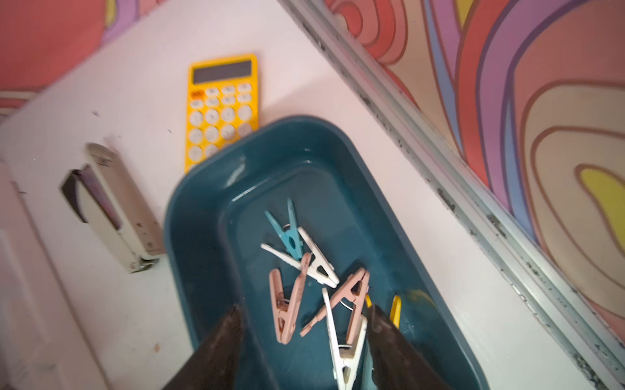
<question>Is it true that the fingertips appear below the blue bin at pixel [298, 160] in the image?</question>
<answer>yes</answer>
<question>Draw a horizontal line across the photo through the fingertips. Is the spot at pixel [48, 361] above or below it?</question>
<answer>below</answer>
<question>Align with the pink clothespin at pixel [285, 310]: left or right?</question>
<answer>left</answer>
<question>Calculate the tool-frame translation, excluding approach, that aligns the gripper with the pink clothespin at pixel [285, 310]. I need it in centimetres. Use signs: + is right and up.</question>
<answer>(-1.6, -8.8)</answer>
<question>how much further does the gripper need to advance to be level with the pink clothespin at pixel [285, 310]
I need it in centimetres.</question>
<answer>7.0</answer>
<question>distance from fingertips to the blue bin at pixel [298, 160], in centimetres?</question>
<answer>15.9</answer>
